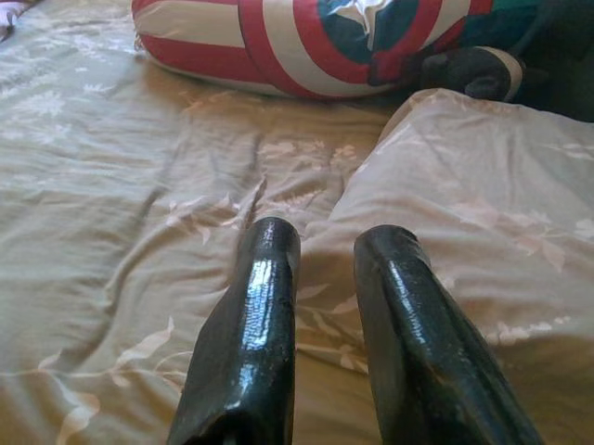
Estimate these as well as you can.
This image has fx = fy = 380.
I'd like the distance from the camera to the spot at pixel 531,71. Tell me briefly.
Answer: Looks like 0.788 m.
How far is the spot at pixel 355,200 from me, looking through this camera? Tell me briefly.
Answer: Estimated at 0.435 m.
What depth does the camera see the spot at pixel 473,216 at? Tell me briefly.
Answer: Maybe 0.406 m.
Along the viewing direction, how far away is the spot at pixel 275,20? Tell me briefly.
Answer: Approximately 0.688 m.
